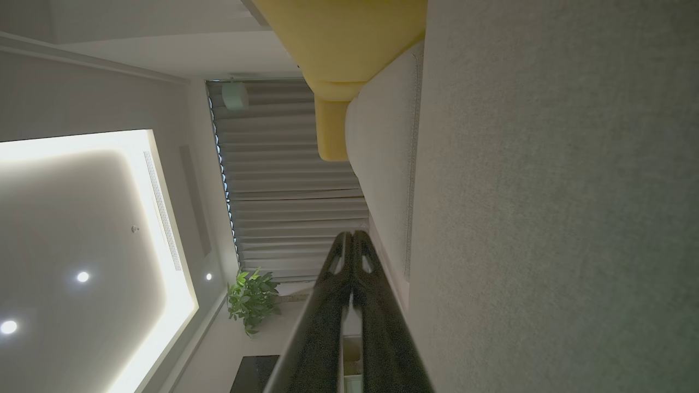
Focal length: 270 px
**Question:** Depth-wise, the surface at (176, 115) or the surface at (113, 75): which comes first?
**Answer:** The surface at (113, 75)

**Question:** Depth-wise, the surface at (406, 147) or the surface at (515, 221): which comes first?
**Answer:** The surface at (515, 221)

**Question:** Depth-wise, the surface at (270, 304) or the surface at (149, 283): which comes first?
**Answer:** The surface at (149, 283)

